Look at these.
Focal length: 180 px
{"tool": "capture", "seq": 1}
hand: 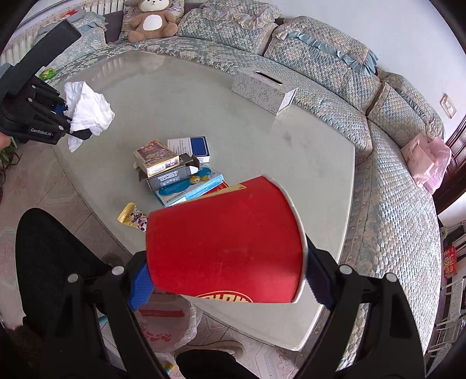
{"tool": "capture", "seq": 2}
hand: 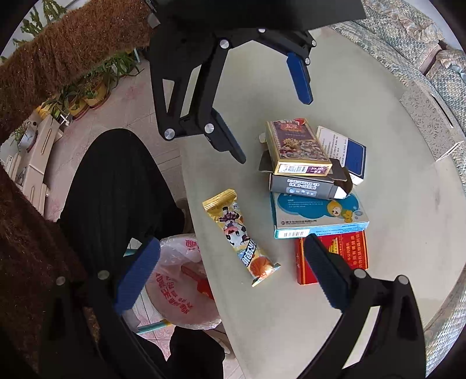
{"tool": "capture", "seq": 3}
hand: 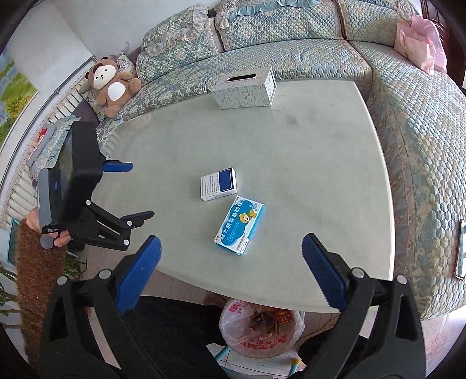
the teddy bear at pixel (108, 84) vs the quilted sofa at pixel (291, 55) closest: quilted sofa
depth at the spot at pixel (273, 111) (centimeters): 50.4
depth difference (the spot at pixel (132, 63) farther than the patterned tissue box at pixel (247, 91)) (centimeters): 99.1
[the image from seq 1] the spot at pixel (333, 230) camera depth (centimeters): 34.4
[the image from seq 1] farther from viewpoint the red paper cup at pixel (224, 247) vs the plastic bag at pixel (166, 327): plastic bag
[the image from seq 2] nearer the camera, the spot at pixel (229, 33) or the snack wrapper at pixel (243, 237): spot at pixel (229, 33)
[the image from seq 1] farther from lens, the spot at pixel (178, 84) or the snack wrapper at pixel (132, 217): spot at pixel (178, 84)
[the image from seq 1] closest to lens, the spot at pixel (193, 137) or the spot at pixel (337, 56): spot at pixel (193, 137)
